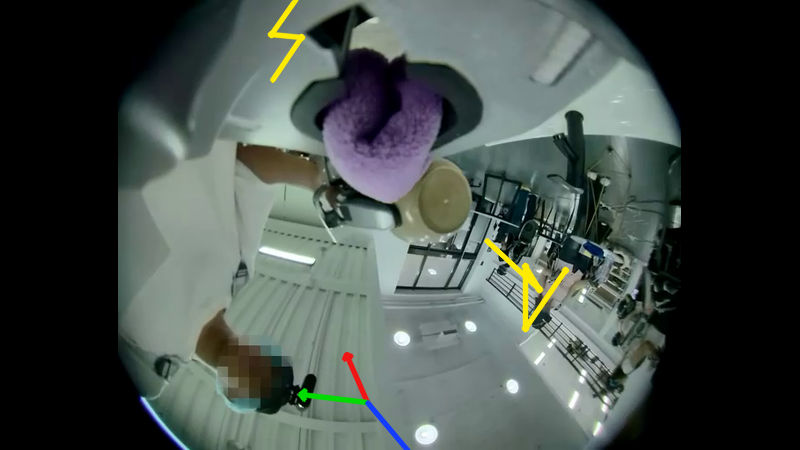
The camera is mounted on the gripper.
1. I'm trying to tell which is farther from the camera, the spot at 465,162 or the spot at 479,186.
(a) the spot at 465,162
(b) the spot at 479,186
b
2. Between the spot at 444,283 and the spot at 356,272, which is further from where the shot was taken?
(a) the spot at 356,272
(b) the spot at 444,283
b
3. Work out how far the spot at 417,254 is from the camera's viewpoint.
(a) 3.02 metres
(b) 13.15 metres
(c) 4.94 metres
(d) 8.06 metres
c
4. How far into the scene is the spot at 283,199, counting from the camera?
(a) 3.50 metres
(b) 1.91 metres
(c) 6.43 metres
a
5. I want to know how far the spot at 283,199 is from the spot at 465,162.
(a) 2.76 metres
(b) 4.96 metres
b
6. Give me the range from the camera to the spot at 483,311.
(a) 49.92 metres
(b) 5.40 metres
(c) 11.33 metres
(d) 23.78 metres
b
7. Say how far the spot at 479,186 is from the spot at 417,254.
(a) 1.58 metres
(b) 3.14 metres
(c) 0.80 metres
b
